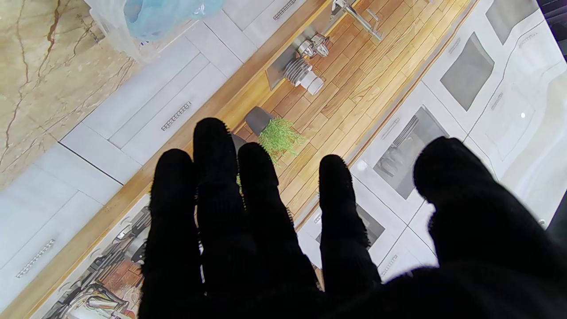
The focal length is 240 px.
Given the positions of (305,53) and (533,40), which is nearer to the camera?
(305,53)

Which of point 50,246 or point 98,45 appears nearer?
point 98,45

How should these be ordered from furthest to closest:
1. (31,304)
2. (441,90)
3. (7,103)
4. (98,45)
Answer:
(441,90), (31,304), (98,45), (7,103)

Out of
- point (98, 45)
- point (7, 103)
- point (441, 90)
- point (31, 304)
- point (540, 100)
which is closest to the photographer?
point (7, 103)

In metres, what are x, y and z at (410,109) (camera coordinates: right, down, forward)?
(0.329, -0.127, 0.622)

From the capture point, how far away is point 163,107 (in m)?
0.493

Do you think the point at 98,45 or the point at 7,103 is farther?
the point at 98,45

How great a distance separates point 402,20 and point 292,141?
0.443 metres

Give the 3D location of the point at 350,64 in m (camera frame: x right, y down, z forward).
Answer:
(0.166, -0.233, 0.594)

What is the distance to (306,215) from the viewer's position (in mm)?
549

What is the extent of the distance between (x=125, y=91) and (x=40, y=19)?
0.896 feet

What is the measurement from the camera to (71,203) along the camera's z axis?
17.50 inches

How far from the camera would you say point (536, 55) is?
78.5 centimetres

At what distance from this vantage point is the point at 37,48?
226mm

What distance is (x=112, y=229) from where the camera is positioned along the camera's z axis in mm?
470

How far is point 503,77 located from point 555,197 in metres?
0.432

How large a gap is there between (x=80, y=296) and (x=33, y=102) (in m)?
0.372

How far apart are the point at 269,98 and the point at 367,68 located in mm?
260

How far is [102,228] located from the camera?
0.465m

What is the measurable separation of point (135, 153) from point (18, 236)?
23.4 cm

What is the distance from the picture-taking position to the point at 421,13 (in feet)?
2.112

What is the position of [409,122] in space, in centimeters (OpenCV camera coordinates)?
(32.3, -9.3, 61.9)

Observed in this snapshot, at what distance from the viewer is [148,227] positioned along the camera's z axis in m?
0.492
